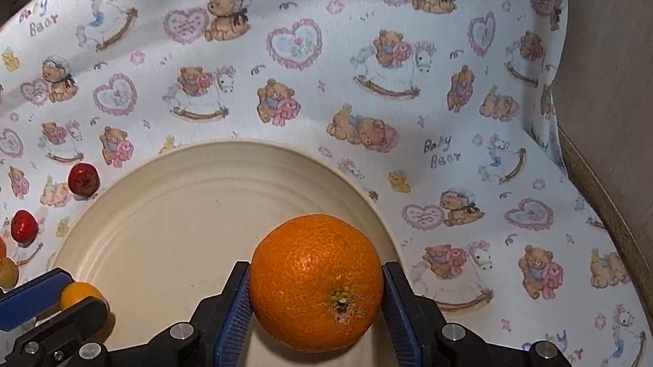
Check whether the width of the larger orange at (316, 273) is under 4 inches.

yes

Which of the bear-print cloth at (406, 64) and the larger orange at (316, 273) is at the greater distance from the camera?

bear-print cloth

